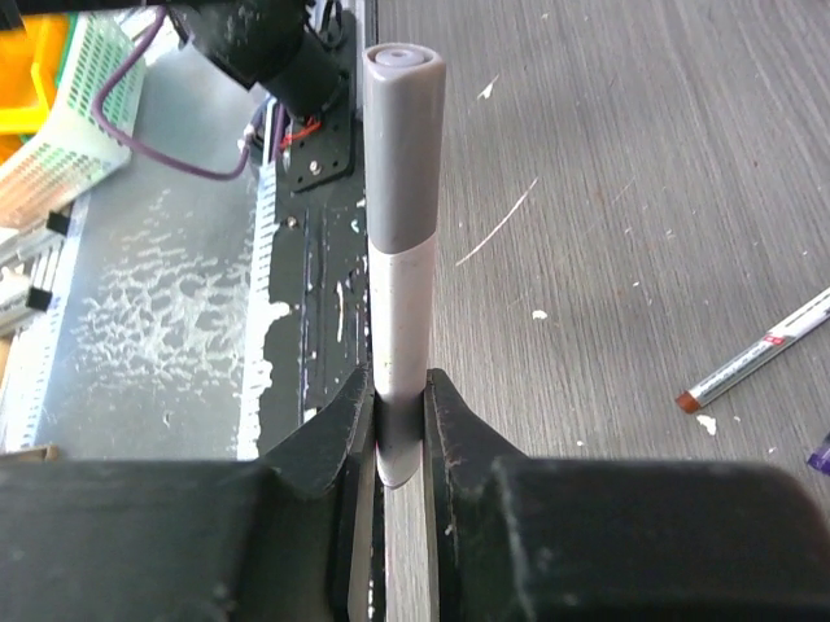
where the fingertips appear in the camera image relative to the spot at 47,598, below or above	Above
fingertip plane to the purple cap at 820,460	1 cm
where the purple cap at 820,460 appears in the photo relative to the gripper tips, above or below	Below
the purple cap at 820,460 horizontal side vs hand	Right
